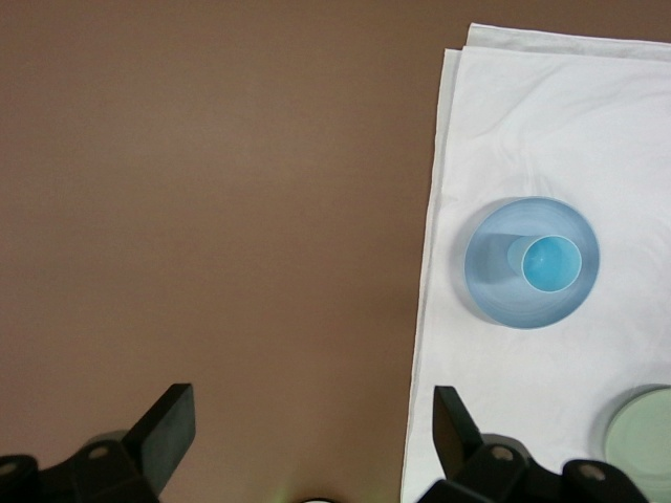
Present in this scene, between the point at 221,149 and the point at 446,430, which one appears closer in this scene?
the point at 446,430

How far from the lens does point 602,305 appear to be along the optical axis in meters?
0.62

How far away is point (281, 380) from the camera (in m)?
0.66

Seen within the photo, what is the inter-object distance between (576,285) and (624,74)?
1.000 feet

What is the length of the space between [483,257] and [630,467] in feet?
1.41

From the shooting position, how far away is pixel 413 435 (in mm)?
662

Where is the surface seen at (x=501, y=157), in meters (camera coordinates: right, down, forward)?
(0.237, -0.143, 0.589)

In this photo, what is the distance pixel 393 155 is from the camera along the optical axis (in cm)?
59.7

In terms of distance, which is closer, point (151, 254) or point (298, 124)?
point (298, 124)

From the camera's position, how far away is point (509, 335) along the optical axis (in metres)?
0.63

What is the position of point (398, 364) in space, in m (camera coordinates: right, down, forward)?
(0.096, 0.172, 0.647)

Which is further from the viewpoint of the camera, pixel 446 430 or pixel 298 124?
pixel 298 124

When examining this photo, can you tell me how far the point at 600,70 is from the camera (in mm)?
567

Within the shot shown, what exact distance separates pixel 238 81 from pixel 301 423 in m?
0.54

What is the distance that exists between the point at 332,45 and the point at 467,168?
10.28 inches

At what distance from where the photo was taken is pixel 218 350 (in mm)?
654

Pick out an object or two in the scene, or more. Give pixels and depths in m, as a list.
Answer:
- plate (491, 285): 0.614 m
- cup (549, 262): 0.571 m

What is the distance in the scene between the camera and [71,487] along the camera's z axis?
0.316 feet
